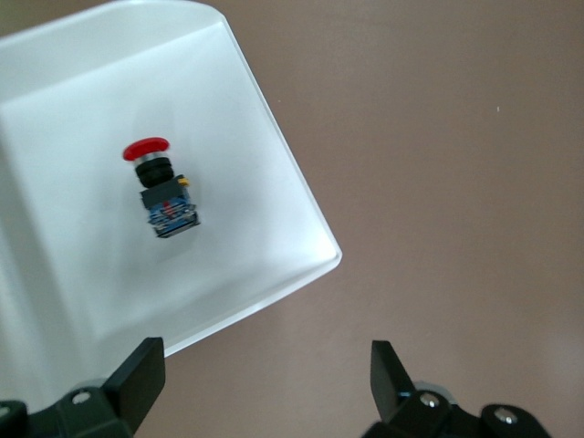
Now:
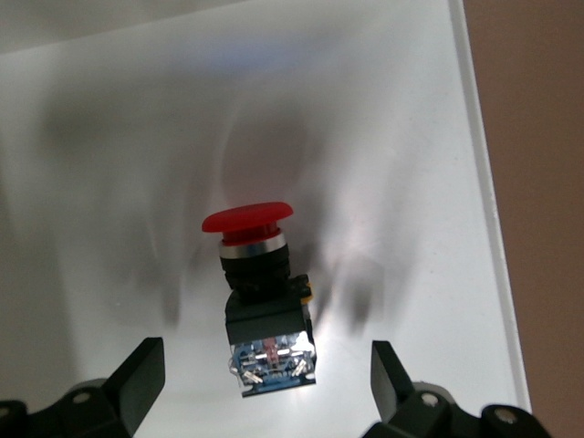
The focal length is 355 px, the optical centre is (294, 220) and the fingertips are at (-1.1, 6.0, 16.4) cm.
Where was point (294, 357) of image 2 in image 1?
[181, 208]
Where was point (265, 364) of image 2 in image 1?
[166, 215]
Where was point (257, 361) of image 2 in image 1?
[161, 215]
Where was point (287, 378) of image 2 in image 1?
[180, 221]
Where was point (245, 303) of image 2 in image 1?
[150, 187]
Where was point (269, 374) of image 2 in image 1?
[169, 220]
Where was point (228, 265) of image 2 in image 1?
[138, 169]
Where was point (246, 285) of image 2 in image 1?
[148, 176]
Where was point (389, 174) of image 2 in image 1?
[222, 122]
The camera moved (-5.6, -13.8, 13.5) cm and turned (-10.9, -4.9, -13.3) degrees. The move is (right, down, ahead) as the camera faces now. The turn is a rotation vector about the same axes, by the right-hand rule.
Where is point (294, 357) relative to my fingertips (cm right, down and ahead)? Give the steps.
Match in image 1: (181, 208)
Lens distortion: small
With the camera's turn undone = (181, 208) rotated by (10.9, 4.9, 13.3) degrees = (224, 118)
Disparity in y = 118 - 357 = -239 px
Pixels from centre = 118 - 220 = -102 px
Depth = (focal length * move down - pixels from centre * move ahead) / disparity = (355 * (-13.8) - (-102) * 13.5) / (-239) = (-4899 - (-1377)) / (-239) = -3522 / (-239) = 14.7 cm
Right of the camera = (x - centre x) * depth / focal length = (294 - 294) * 14.7 / 355 = 0.0 cm
Down from the camera = (y - centre y) * depth / focal length = (357 - 220) * 14.7 / 355 = 5.7 cm
Offset = (right, down, depth) - fingertips = (0.0, 5.7, 14.7) - (-1.1, 6.0, 16.4) = (1.1, -0.3, -1.7) cm
Would closing now pinch that exact spot? yes
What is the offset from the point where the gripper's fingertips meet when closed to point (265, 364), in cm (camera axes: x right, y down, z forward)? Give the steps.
Match in image 1: (166, 215)
Lens distortion: small
With the camera's turn undone = (166, 215) rotated by (10.9, 4.9, 13.3) degrees = (208, 122)
Disparity in y = 122 - 364 = -242 px
Pixels from centre = 122 - 220 = -98 px
Depth = (focal length * move down - pixels from centre * move ahead) / disparity = (355 * (-13.8) - (-98) * 13.5) / (-242) = (-4899 - (-1323)) / (-242) = -3576 / (-242) = 14.8 cm
Right of the camera = (x - centre x) * depth / focal length = (265 - 294) * 14.8 / 355 = -1.2 cm
Down from the camera = (y - centre y) * depth / focal length = (364 - 220) * 14.8 / 355 = 6.0 cm
Offset = (right, down, depth) - fingertips = (-1.2, 6.0, 14.8) - (-1.1, 6.0, 16.4) = (-0.1, 0.0, -1.6) cm
Would closing now pinch that exact spot? yes
